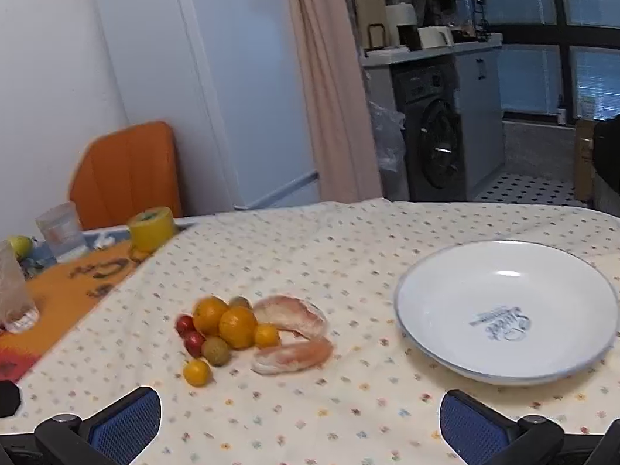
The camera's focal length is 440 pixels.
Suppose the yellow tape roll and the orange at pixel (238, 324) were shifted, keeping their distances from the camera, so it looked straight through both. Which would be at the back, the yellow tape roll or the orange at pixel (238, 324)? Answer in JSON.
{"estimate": "the yellow tape roll"}
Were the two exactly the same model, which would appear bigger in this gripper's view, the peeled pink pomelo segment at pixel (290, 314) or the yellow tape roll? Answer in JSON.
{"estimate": "the peeled pink pomelo segment"}
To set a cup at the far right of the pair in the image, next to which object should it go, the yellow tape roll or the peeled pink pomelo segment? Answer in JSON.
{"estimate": "the peeled pink pomelo segment"}
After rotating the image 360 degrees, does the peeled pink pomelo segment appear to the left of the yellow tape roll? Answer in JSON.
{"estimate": "no"}
